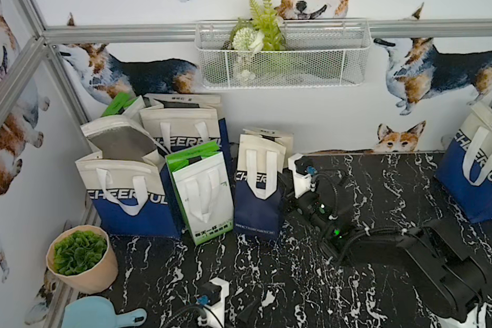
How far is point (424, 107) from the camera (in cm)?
115.5
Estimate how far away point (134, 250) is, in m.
1.03
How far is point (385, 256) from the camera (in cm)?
66.4
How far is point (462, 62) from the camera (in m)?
1.04
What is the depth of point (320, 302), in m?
0.93
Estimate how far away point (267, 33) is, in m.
0.83
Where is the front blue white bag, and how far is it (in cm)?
(176, 123), 99.1 cm
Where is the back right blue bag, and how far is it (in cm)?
(487, 165), 97.6 cm
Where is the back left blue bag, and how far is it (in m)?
(130, 184), 0.882 m
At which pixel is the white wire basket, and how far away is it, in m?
(317, 53), 0.860 m
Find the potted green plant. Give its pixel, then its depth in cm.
(83, 258), 89.5 cm
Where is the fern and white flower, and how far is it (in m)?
(263, 32), 0.835 m
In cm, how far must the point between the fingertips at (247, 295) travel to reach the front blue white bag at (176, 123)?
46.9
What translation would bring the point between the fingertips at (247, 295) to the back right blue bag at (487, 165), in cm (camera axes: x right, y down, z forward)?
58.7, -27.6, 18.0
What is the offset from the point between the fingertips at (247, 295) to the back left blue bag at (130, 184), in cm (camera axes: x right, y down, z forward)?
-26.8, -22.6, 8.6
